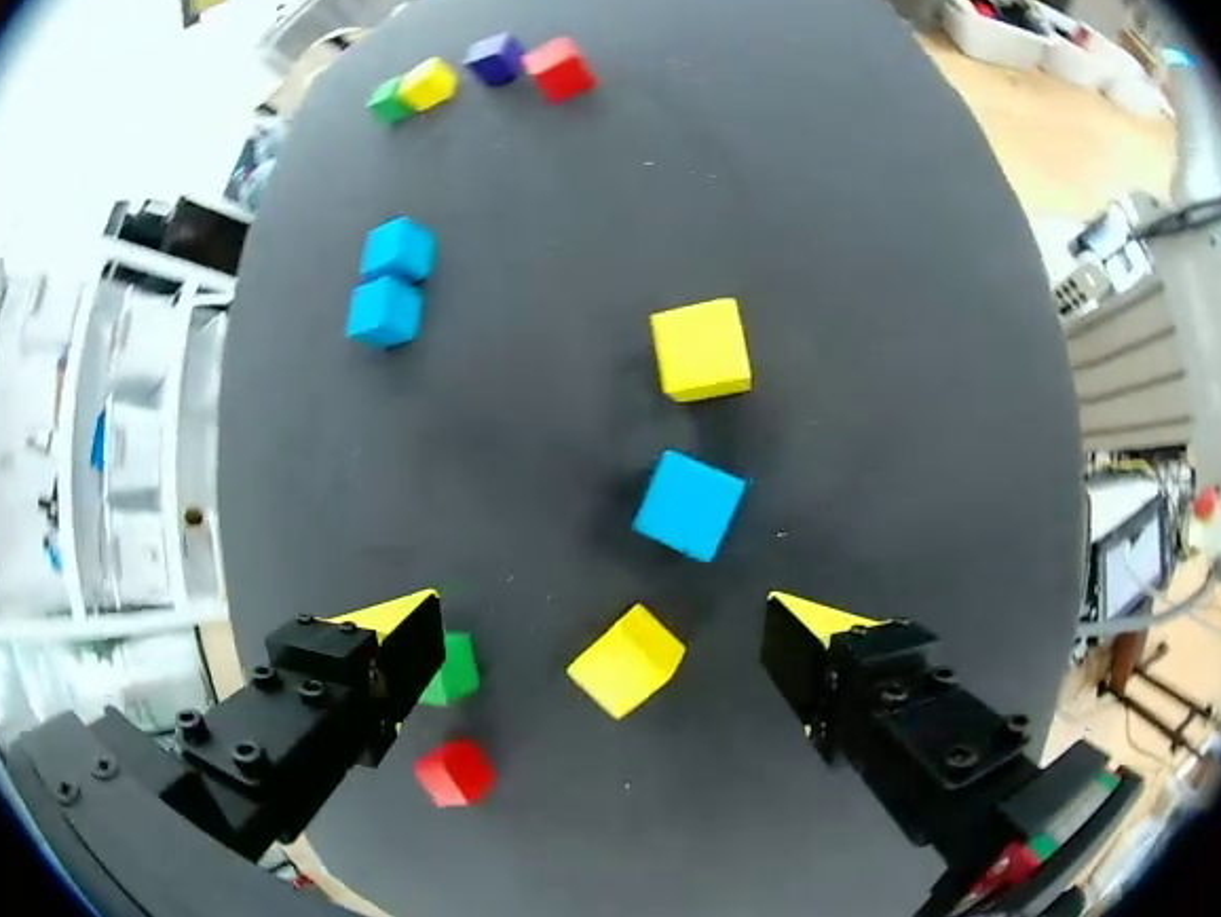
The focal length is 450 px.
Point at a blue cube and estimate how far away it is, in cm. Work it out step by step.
Location: (691, 499)
Opposite edges: (670, 546), (706, 464)
Span in pixels = √((706 - 670)² + (546 - 464)²) = 90 px
True span ≈ 3.0 cm
Depth = focal length × true span / span in pixels = 450 × 3.0 / 90 = 15.0 cm
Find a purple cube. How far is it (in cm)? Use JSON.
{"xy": [489, 62], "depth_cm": 22.0}
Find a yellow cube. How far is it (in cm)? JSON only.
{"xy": [634, 658], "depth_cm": 14.9}
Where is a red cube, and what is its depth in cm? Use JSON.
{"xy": [554, 66], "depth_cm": 19.2}
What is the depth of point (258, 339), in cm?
32.3
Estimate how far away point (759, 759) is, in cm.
15.1
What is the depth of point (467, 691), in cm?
19.5
